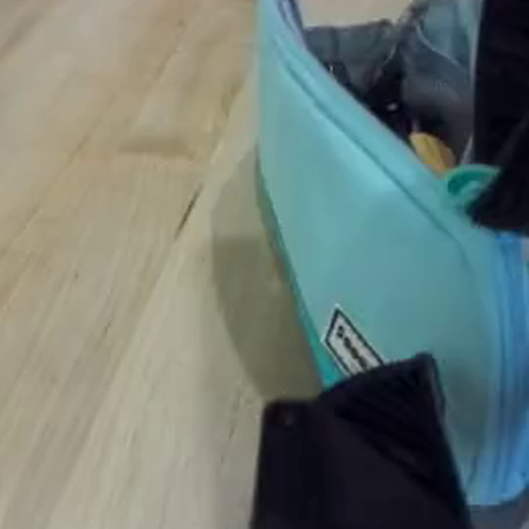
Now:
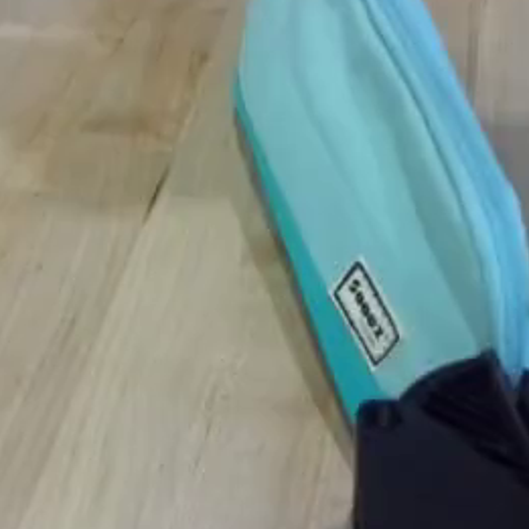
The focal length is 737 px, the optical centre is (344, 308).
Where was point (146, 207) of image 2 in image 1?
[179, 223]
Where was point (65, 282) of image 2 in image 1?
[102, 289]
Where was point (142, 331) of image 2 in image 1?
[173, 336]
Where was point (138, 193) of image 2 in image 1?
[172, 210]
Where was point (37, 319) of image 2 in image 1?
[74, 322]
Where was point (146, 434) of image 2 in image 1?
[174, 432]
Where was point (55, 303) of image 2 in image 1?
[92, 307]
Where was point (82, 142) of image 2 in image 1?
[120, 161]
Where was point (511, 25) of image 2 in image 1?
out of view
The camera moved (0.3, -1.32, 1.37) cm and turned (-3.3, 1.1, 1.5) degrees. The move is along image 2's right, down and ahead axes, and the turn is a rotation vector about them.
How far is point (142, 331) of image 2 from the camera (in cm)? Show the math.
In image 1: (173, 336)
Lens distortion: small
Corrected for the turn = (173, 336) rotated by (3.3, -1.1, -1.5) degrees = (158, 298)
Parallax in y = 298 - 331 = -33 px
Pixels from centre = 298 - 308 = -10 px
Depth = (focal length · move down - pixels from centre · move ahead) / parallax = (737 · (-1.32) - (-10) · 1.37) / (-33) = (-972.84 - (-13.7)) / (-33) = -959.14 / (-33) = 29.1 cm
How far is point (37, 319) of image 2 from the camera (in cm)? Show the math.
In image 1: (74, 322)
Lens distortion: small
Corrected for the turn = (74, 322) rotated by (3.3, -1.1, -1.5) degrees = (58, 287)
Parallax in y = 287 - 319 = -32 px
Pixels from centre = 287 - 308 = -21 px
Depth = (focal length · move down - pixels from centre · move ahead) / parallax = (737 · (-1.32) - (-21) · 1.37) / (-32) = (-972.84 - (-28.77)) / (-32) = -944.07 / (-32) = 29.5 cm
